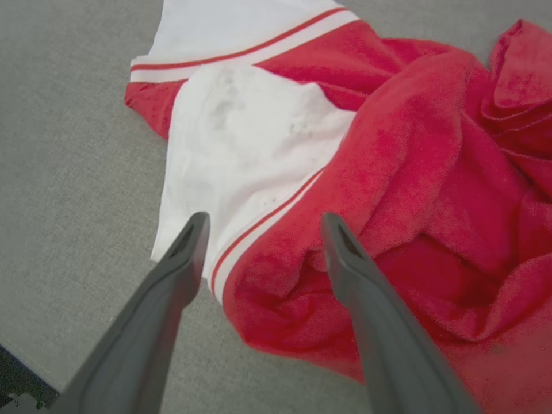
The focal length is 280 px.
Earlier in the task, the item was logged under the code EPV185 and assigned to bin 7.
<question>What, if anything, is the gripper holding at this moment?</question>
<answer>The gripper does not appear to be holding anything, as its fingers are open.</answer>
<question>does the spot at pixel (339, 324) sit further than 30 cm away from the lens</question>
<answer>No</answer>
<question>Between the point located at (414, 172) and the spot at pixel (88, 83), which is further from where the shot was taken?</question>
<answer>The spot at pixel (88, 83)</answer>
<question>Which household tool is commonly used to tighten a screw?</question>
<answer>A screwdriver</answer>
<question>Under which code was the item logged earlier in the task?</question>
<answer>The item was logged under the code EPV185.</answer>
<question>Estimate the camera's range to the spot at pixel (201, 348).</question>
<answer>14.9 cm</answer>
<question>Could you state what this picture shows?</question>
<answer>The picture shows an open two-fingered gripper above a rumpled red and white cloth on a grey surface.</answer>
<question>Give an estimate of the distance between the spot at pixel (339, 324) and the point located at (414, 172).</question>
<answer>7.7 cm</answer>
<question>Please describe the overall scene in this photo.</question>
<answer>A crumpled piece of red and white fabric lies on a plain grey surface. The red part looks soft and plush, and narrow red and white stripes run along the border of the white part. Two dark gripper fingers extend into view from the bottom of the photo.</answer>
